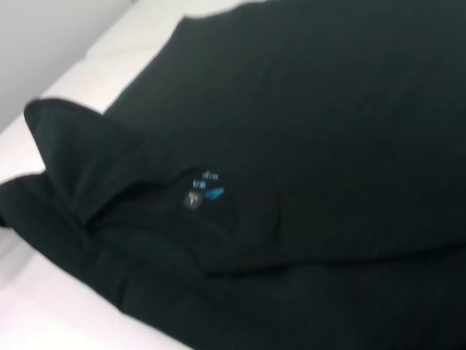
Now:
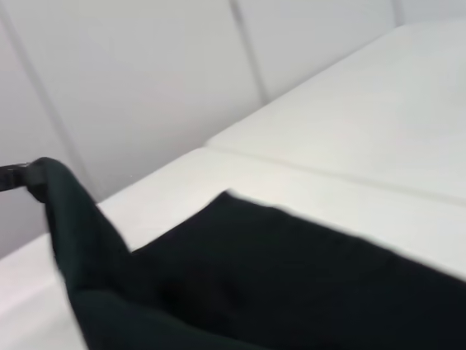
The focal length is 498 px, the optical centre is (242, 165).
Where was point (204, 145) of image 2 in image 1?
[86, 56]
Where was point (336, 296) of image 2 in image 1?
[236, 123]
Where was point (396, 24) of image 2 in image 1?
out of view
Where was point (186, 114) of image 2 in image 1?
[57, 28]
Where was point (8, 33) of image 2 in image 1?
out of view
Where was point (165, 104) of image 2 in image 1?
[30, 22]
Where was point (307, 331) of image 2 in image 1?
[215, 160]
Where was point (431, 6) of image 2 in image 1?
out of view
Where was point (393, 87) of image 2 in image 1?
out of view
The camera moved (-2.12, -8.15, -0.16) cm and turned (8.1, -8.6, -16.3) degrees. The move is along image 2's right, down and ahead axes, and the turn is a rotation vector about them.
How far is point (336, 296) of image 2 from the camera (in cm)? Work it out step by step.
In image 1: (236, 123)
Lens distortion: small
Corrected for the turn = (236, 123) rotated by (-8.1, 8.6, 16.3) degrees = (312, 203)
Disparity in y = 203 − 296 = -93 px
Pixels from centre = 203 − 165 = 38 px
Depth = (focal length × move down − pixels from centre × move ahead) ÷ disparity = (498 × (-8.15) − 38 × (-0.16)) ÷ (-93) = (-4058.7 − (-6.08)) ÷ (-93) = -4052.62 ÷ (-93) = 43.6 cm
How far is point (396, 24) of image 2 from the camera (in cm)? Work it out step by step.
In image 1: out of view, so can't triangulate
Depth by eye ≈ 117.5 cm
